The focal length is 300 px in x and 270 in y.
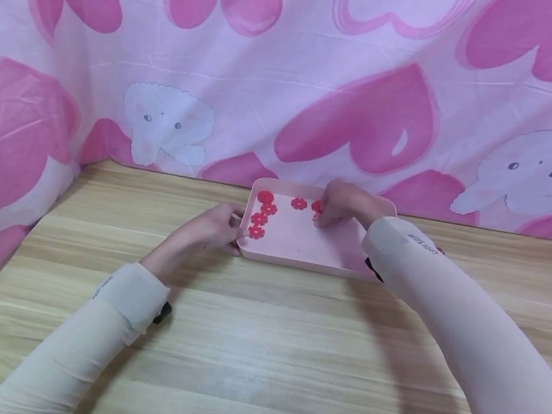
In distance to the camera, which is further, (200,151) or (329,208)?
(200,151)

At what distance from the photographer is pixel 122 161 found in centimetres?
59.9

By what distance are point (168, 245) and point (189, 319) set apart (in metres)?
0.15

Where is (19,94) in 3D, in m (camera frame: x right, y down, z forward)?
(-0.336, -0.163, 0.367)

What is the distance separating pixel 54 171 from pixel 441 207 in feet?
2.28

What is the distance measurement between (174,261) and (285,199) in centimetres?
29.1

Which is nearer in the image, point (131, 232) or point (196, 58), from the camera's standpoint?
point (196, 58)

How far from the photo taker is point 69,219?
508mm

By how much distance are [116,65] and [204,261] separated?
1.222 feet

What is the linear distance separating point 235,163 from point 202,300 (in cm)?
27.3

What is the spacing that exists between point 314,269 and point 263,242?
0.10 meters

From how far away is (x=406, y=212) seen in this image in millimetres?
617

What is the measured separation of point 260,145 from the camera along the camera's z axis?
518 millimetres

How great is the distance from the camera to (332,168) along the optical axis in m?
0.56

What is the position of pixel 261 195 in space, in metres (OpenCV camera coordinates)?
(-0.030, -0.026, 0.599)

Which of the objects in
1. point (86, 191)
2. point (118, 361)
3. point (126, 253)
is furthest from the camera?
point (86, 191)

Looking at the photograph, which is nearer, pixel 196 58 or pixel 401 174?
pixel 196 58

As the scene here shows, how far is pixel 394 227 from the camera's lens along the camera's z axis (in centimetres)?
37.0

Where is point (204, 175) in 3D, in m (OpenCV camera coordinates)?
(-0.145, -0.071, 0.597)

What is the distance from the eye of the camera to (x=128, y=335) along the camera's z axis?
32.8cm

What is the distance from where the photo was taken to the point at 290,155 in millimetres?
531

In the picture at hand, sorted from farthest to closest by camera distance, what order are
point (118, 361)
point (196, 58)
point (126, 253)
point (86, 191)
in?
point (86, 191) > point (126, 253) > point (196, 58) > point (118, 361)

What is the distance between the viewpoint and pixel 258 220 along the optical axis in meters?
0.56
